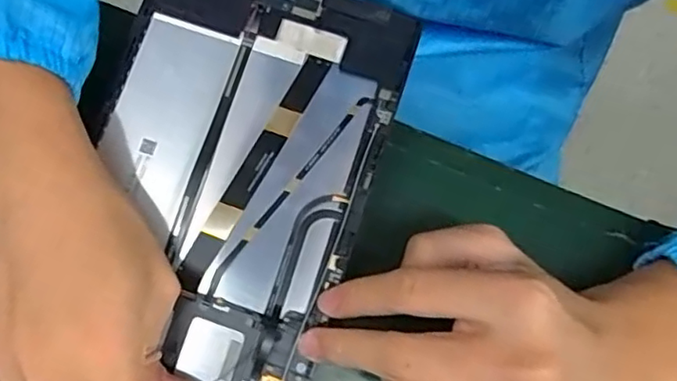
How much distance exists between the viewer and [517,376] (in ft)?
0.81

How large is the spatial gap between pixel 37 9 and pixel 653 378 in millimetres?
331

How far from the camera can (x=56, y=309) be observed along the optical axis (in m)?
0.23

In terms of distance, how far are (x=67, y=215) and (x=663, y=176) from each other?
1244 millimetres

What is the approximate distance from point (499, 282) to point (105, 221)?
16.9cm

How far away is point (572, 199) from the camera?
1.184ft

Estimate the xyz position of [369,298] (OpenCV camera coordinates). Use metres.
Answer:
(0.013, 0.049, 0.281)

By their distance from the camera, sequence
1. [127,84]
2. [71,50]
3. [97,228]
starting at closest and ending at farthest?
[97,228] → [71,50] → [127,84]

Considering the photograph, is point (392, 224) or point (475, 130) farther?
point (475, 130)

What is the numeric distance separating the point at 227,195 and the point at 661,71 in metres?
1.23

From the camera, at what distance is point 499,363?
25.0 cm

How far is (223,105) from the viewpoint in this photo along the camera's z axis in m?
0.32

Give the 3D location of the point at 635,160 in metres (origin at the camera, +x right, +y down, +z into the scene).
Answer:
(0.575, -0.058, 1.289)

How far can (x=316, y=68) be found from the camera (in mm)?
334

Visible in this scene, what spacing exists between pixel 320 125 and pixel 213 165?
0.202ft

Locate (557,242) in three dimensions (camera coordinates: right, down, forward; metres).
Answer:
(0.119, 0.029, 0.356)

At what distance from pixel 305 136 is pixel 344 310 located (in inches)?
3.75

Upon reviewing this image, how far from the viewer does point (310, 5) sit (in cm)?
33.9

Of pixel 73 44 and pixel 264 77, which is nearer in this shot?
pixel 73 44

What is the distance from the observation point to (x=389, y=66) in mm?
338

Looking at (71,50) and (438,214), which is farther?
(438,214)

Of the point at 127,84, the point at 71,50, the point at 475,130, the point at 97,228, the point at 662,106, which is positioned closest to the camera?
the point at 97,228

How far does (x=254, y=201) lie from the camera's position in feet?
1.03
